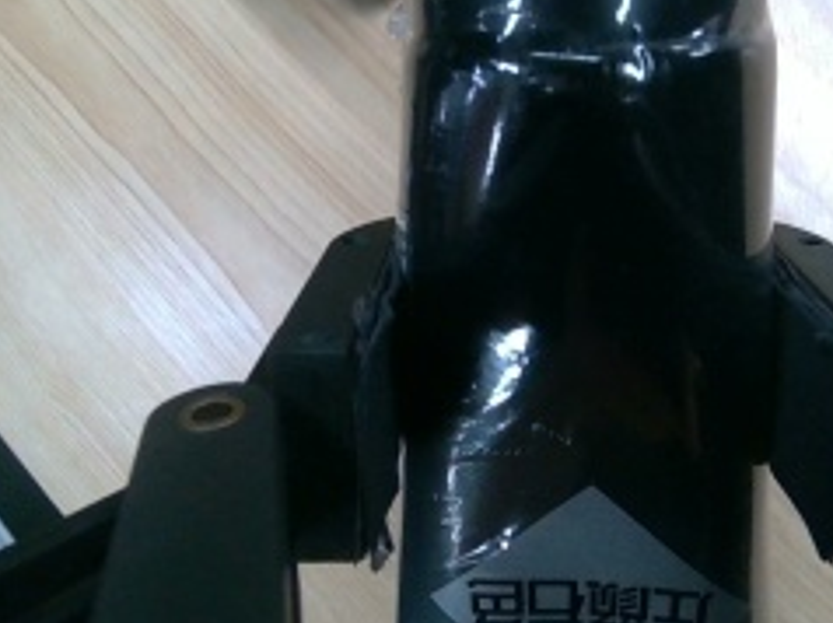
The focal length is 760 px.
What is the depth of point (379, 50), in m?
0.201
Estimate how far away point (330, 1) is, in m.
0.205
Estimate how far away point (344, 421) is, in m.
0.070
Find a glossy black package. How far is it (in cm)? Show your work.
Location: (579, 334)
Endpoints: (401, 232), (769, 236)
Span in pixels = sqrt((769 - 401)^2 + (236 - 232)^2) = 368 px
Real span ≈ 3.9 cm
Depth = focal length * real span / span in pixels = 760 * 3.9 / 368 = 8.1 cm
